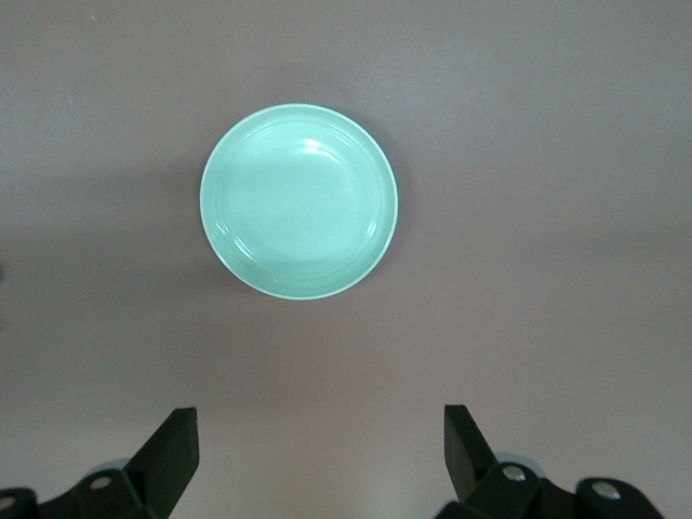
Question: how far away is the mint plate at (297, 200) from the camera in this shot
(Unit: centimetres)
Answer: approx. 43.7 centimetres

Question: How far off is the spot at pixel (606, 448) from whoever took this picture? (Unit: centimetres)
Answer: approx. 54.1 centimetres

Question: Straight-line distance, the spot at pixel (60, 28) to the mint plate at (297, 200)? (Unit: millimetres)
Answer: approx. 270 millimetres

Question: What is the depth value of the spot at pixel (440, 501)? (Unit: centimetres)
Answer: approx. 55.5 centimetres

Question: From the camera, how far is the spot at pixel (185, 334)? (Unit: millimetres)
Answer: approx. 477 millimetres

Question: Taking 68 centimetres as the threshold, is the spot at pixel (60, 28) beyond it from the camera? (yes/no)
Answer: no

